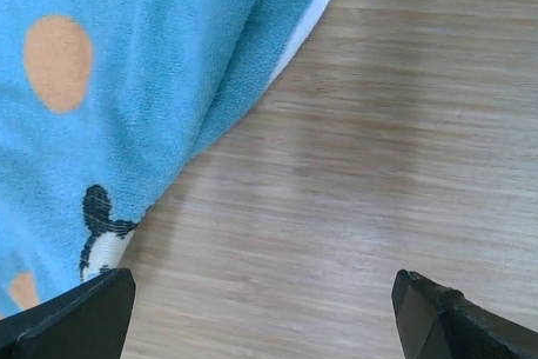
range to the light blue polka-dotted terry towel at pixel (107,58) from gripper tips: 0.132 metres
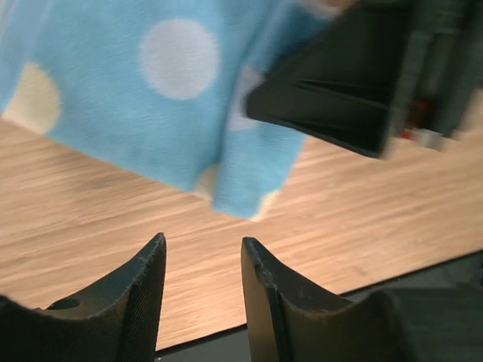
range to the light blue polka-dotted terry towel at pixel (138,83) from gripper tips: 0.104 metres
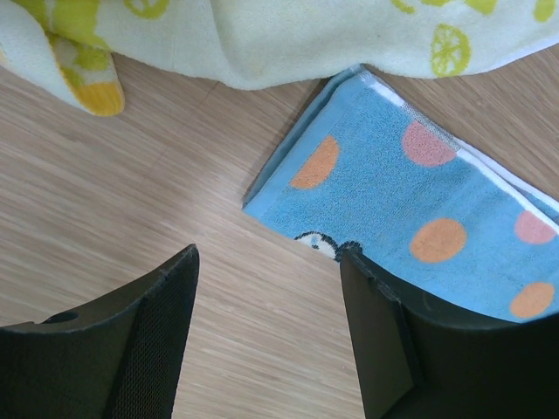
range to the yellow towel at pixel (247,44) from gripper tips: 0.128 metres
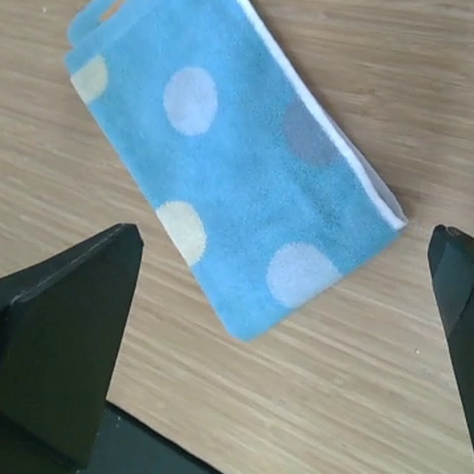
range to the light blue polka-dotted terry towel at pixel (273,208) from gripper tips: 0.165 metres
